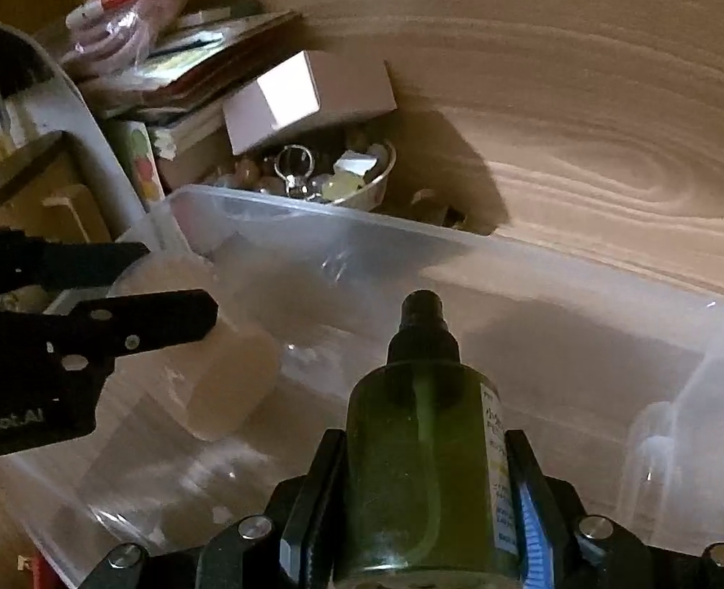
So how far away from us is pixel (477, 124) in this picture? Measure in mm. 239 mm.
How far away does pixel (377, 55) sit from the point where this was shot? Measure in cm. 24.1 cm.
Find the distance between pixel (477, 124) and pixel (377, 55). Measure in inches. 2.9 in.
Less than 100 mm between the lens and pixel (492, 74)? Nope.
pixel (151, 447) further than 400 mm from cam Nope.
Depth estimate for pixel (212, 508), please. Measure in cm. 16.6 cm.
